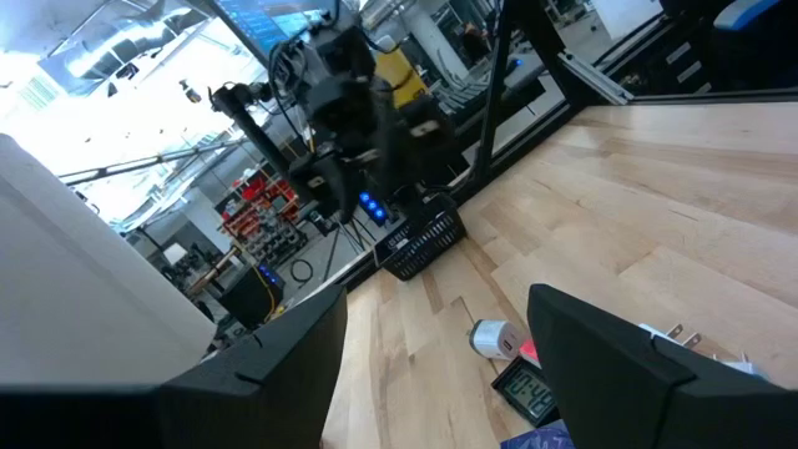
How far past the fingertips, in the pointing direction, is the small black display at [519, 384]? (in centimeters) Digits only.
14.9
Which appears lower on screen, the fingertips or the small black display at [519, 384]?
The small black display at [519, 384].
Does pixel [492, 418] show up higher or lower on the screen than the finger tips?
Lower.
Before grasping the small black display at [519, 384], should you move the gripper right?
Yes.
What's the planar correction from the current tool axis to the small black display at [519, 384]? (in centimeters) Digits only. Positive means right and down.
(7.7, 15.9)
